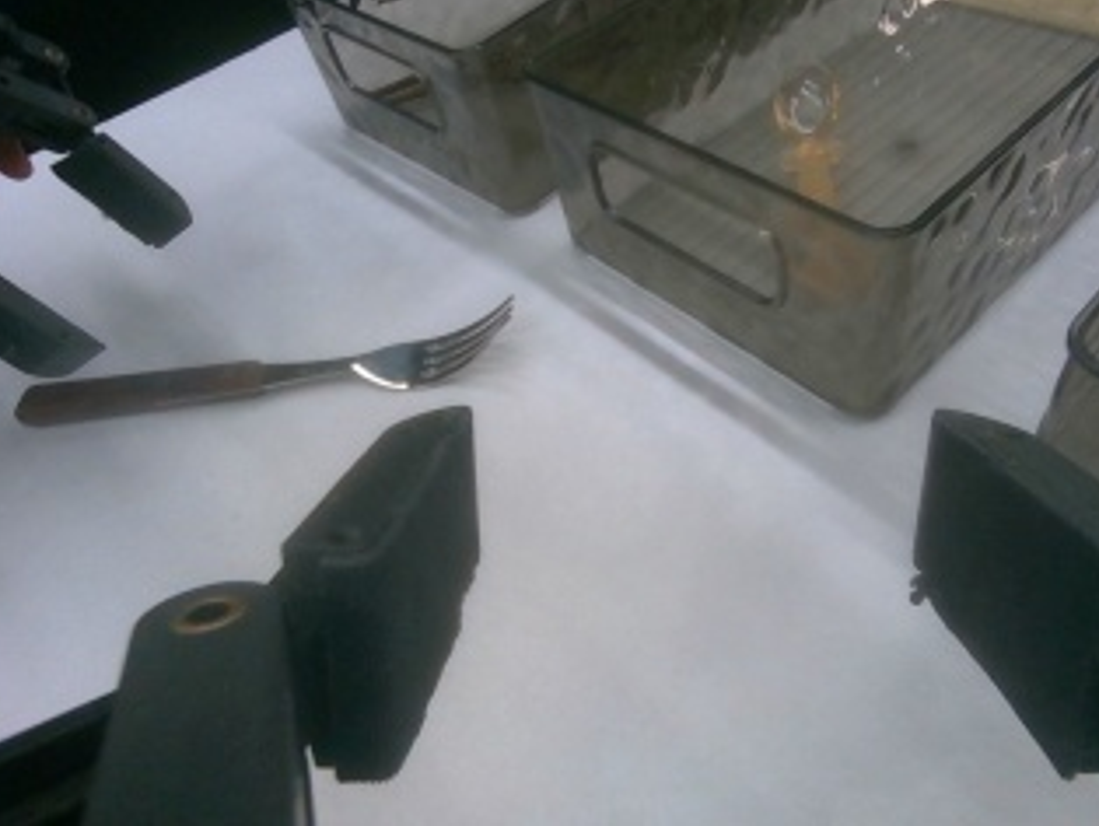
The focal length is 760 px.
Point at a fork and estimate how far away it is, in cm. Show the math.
Position in the image: (264, 379)
Edges: (20, 422), (492, 337)
Apparent span = √((492 - 20)² + (422 - 337)²) = 480 px
True span ≈ 19.0 cm
Depth = focal length × true span / apparent span = 760 × 19.0 / 480 = 30.1 cm
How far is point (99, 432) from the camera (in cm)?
29.1
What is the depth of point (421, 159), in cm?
36.0
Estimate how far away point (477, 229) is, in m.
0.33
